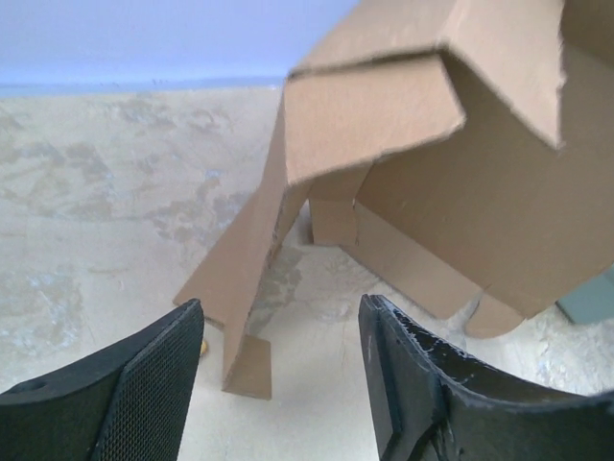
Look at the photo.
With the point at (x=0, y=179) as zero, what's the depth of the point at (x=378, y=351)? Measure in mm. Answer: -270 mm
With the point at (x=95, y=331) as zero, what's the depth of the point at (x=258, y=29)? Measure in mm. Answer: 209 mm
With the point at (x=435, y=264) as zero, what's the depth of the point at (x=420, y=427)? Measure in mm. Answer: -389 mm
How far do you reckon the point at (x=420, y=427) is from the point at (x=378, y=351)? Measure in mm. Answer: 42 mm
